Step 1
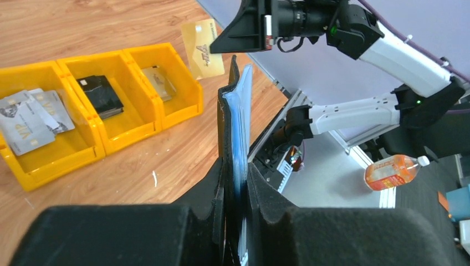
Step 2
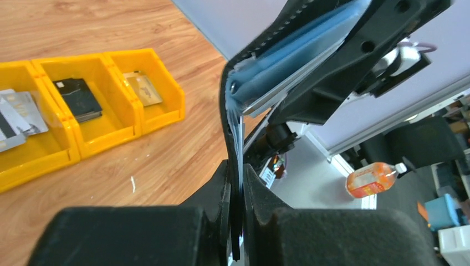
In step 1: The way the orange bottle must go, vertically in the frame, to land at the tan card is up.
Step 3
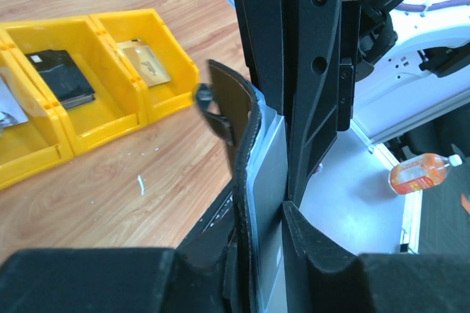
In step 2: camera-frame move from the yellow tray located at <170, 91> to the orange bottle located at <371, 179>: 63 centimetres to the right, 26 centimetres down and 26 centimetres forward
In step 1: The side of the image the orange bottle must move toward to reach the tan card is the left.
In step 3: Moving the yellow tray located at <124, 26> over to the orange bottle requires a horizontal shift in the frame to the right.
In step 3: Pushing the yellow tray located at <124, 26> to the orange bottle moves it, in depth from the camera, farther
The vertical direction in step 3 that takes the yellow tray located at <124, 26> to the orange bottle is down.
